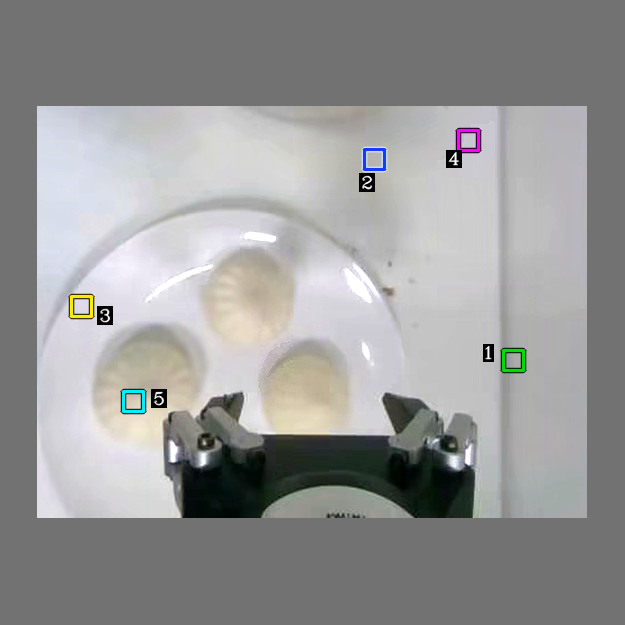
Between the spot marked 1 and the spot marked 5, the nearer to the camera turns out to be the spot marked 5.
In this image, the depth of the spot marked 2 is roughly 406 mm.
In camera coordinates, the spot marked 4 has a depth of 451 mm.
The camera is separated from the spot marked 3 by 278 mm.
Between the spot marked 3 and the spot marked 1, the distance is 440 mm.
